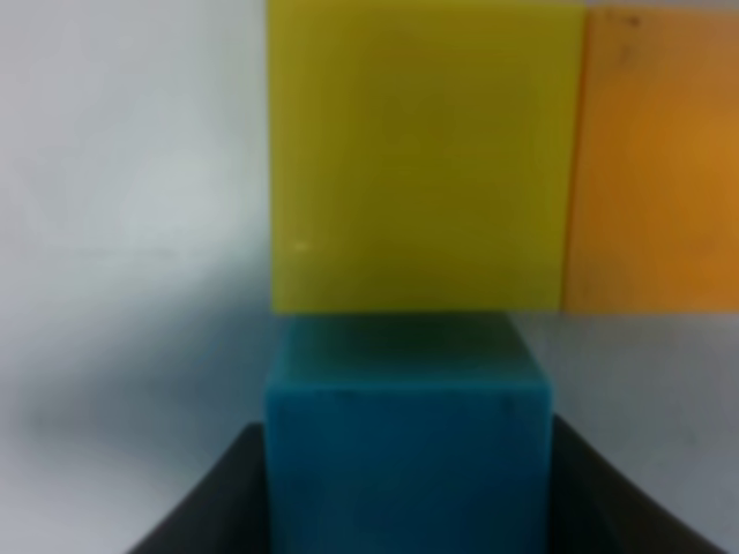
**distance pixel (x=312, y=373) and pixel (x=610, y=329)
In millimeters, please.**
65 mm

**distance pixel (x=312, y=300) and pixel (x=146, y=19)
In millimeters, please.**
60 mm

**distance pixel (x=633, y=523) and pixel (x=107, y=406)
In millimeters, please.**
92 mm

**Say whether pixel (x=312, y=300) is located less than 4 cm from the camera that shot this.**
no

